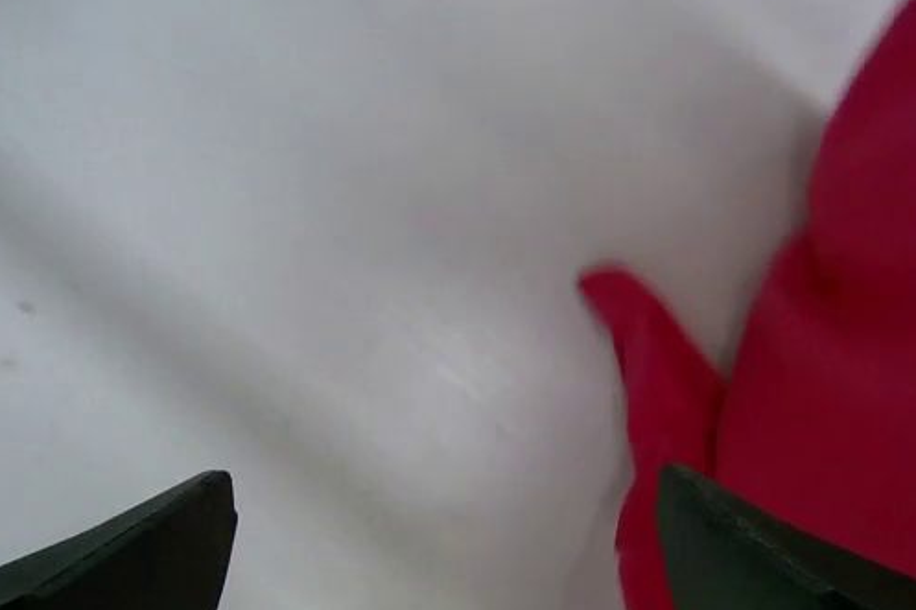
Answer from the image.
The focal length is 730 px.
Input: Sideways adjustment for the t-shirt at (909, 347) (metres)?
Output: right 0.164 m
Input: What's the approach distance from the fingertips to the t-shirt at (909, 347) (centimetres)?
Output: 9.6 cm
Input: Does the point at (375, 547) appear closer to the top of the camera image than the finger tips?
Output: no
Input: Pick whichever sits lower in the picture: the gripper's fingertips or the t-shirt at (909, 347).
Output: the gripper's fingertips
